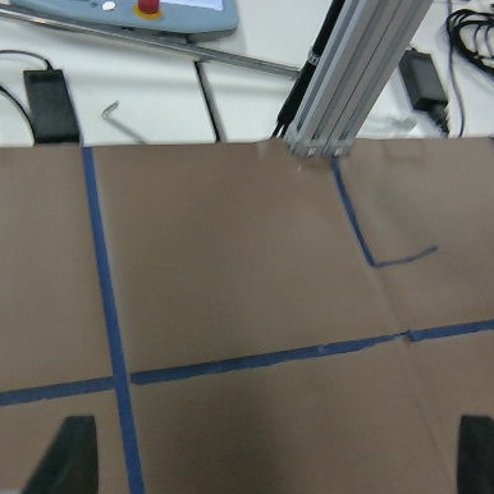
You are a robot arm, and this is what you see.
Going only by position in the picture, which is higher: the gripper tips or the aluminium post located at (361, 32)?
the aluminium post located at (361, 32)
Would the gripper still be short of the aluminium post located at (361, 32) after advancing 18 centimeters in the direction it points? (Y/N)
Y
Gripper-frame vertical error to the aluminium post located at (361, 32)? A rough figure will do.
up by 17 centimeters
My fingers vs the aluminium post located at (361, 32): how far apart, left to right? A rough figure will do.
right by 9 centimeters
